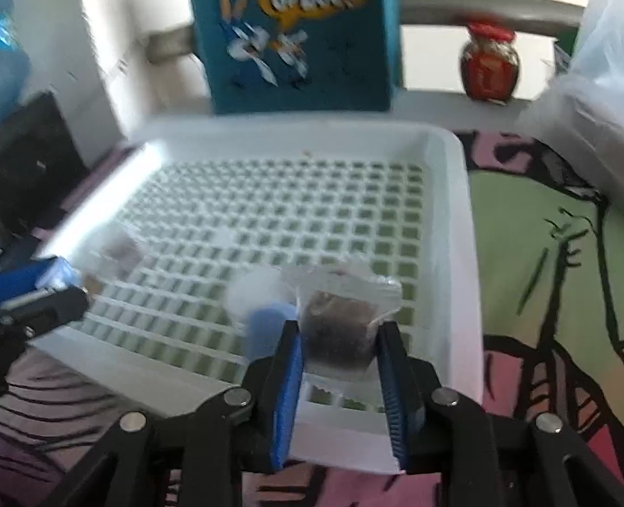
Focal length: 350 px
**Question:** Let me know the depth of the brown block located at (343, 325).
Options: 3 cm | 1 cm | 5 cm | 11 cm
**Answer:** 11 cm

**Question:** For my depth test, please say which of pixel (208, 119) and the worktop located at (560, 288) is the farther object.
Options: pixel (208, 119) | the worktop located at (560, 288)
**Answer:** pixel (208, 119)

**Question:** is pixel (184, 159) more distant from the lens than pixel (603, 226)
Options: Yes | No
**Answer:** Yes

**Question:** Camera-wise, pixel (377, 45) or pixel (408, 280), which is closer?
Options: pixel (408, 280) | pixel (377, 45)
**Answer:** pixel (408, 280)

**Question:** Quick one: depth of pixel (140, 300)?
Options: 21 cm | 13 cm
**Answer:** 21 cm

